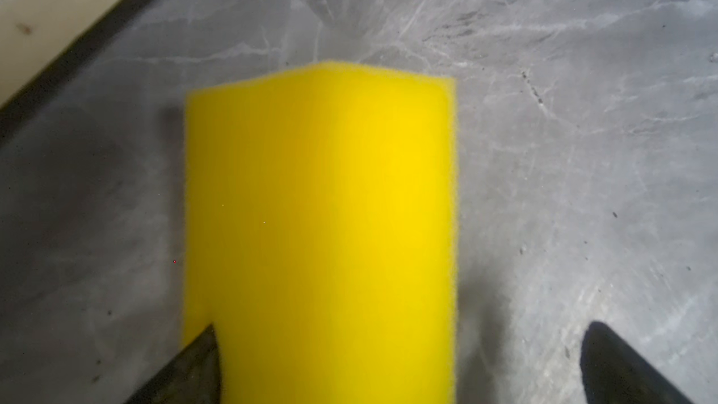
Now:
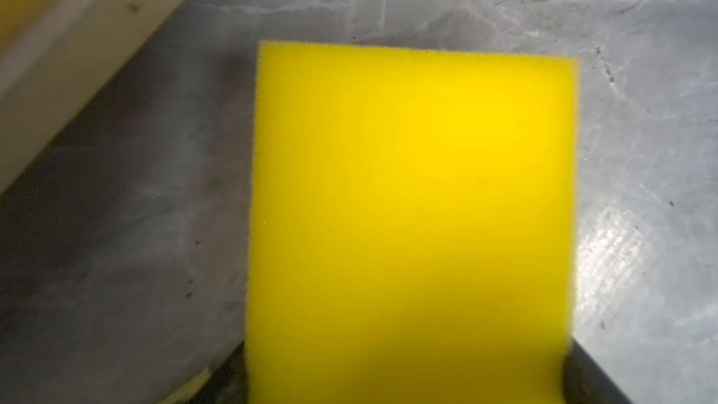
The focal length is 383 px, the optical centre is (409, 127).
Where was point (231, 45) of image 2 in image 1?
[159, 95]
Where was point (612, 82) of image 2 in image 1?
[540, 103]
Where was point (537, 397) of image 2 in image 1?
moved
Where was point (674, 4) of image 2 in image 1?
[585, 31]
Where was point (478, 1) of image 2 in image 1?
[407, 39]
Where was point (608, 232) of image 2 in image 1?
[558, 251]
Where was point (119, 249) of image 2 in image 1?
[12, 331]
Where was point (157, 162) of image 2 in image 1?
[67, 224]
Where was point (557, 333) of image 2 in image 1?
moved
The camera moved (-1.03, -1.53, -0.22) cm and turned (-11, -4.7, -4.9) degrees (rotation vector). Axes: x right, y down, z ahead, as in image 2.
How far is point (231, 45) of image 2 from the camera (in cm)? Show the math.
Same point in image 1: (159, 95)
Lens distortion: small
Corrected for the turn = (159, 95) rotated by (11, 4.7, 4.9) degrees = (200, 2)
Shift in y = 2 - 45 = -43 px
Pixels from centre = 2 - 127 = -125 px
Depth = (focal length * move down - pixels from centre * move ahead) / shift = (383 * (-1.53) - (-125) * (-0.22)) / (-43) = (-585.99 - 27.5) / (-43) = -613.49 / (-43) = 14.3 cm
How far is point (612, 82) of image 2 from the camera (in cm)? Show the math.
Same point in image 1: (540, 103)
Lens distortion: small
Corrected for the turn = (540, 103) rotated by (11, 4.7, 4.9) degrees = (586, 39)
Shift in y = 39 - 82 = -43 px
Pixels from centre = 39 - 127 = -88 px
Depth = (focal length * move down - pixels from centre * move ahead) / shift = (383 * (-1.53) - (-88) * (-0.22)) / (-43) = (-585.99 - 19.36) / (-43) = -605.35 / (-43) = 14.1 cm
